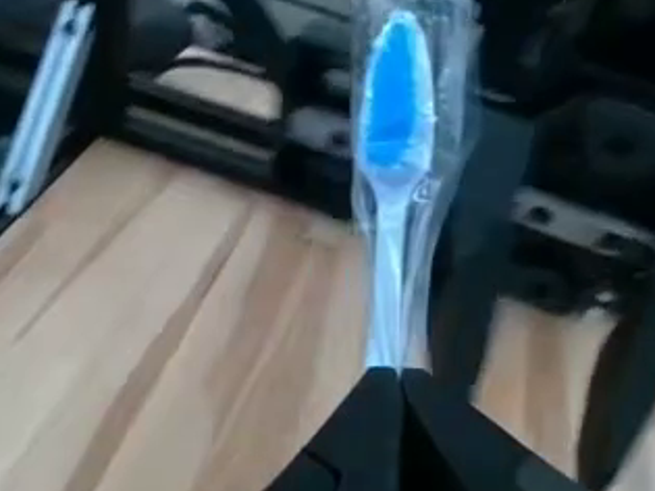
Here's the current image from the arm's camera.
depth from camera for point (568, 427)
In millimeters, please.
About 434 mm.

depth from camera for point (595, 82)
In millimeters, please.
About 178 mm.

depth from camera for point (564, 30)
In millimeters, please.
About 175 mm.

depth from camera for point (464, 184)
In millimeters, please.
About 161 mm.

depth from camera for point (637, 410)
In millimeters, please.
About 131 mm.

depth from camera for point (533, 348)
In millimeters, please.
About 479 mm.

